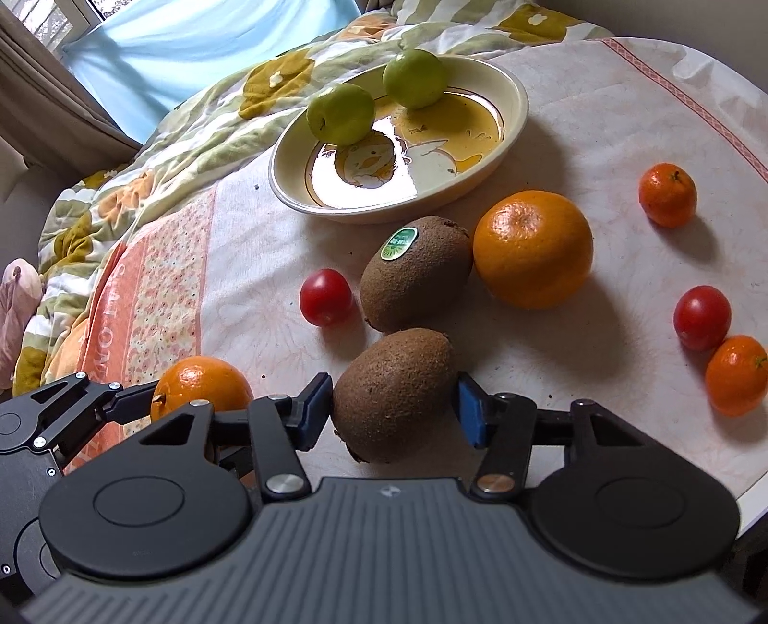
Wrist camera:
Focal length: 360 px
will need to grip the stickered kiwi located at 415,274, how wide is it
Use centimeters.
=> 4.4 cm.
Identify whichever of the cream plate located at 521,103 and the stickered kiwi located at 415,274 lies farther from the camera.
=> The cream plate.
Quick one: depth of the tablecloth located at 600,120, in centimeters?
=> 21.6 cm.
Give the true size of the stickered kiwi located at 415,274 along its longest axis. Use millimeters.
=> 64 mm.
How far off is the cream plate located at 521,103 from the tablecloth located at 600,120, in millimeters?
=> 79 mm.
